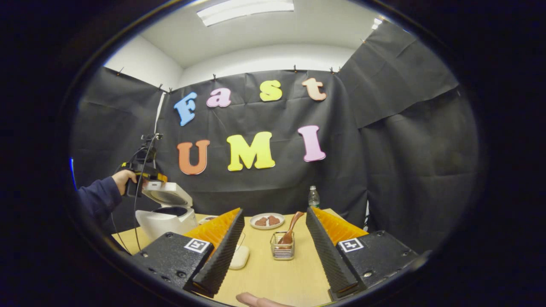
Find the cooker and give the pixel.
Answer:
(164, 220)

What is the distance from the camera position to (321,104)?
3.382 ft

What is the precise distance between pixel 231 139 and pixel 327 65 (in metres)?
1.36

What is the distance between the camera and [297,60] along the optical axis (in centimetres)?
118.6

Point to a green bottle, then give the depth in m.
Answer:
(313, 197), 0.672 m

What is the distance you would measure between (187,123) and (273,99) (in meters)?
0.79

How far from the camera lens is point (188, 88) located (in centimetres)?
102.9

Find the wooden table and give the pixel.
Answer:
[273,277]

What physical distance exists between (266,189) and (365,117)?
98.4 cm

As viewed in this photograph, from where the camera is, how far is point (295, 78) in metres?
1.09

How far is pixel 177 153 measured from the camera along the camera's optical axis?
0.95 metres

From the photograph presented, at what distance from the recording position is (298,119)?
102.8 centimetres

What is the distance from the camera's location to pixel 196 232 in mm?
83

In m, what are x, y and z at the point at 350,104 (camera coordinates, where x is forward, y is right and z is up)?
(1.004, 0.678, 0.522)

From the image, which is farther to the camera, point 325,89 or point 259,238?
point 325,89

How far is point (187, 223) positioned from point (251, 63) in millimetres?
1691

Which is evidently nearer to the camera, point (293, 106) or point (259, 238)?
point (259, 238)

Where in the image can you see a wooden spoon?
(292, 228)

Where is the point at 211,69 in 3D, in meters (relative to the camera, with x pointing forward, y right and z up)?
(1.342, -0.835, 1.311)

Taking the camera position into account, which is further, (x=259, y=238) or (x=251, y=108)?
(x=251, y=108)

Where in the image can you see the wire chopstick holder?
(282, 247)

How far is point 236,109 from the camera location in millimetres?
1048
